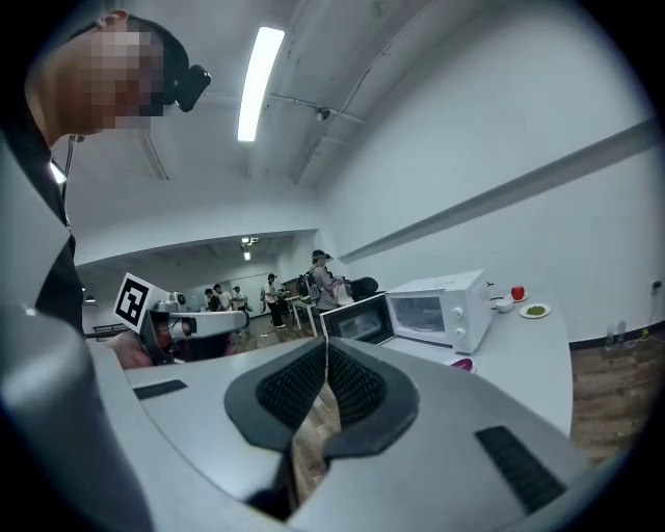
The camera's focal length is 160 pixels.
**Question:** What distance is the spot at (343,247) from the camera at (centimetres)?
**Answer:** 282.5 cm

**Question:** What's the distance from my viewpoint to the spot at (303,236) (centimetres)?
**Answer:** 412.0 cm

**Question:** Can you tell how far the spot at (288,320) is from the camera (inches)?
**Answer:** 201.0 in

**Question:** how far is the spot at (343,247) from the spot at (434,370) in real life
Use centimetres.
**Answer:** 279.5 cm

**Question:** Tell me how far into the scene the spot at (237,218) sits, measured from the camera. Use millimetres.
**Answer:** 2463 mm

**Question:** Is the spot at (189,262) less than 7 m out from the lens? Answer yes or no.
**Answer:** Yes

